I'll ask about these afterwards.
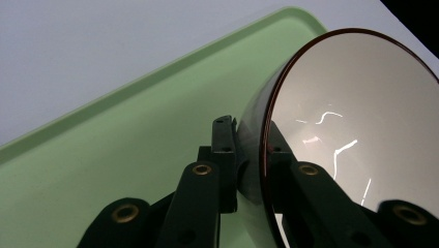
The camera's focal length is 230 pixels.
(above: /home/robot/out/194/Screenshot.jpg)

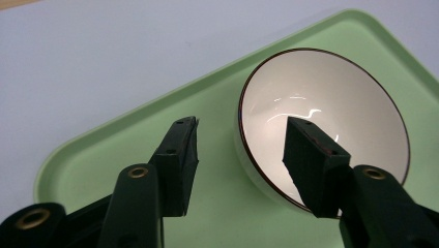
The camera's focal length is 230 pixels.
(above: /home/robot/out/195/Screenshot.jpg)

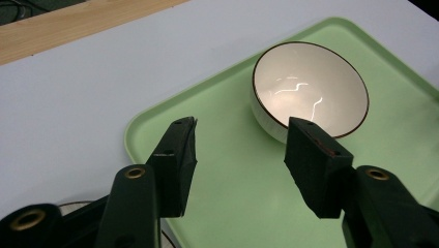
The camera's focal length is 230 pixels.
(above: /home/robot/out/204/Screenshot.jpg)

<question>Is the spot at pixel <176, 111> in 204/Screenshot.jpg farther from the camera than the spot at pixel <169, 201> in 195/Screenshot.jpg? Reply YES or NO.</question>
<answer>YES.</answer>
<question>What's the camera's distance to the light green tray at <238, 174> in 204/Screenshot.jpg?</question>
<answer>About 23.8 cm.</answer>
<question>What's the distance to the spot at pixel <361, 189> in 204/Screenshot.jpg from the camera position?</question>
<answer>About 6.4 cm.</answer>
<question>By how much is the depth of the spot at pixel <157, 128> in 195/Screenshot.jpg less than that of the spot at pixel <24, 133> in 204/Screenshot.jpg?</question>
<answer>4.7 cm.</answer>
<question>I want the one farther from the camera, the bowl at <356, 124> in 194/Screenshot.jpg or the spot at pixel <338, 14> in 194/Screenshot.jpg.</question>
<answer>The spot at pixel <338, 14> in 194/Screenshot.jpg.</answer>
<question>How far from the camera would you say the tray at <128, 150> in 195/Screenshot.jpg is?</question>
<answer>About 17.7 cm.</answer>
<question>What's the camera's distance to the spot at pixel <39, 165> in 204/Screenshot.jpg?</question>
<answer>About 22.2 cm.</answer>
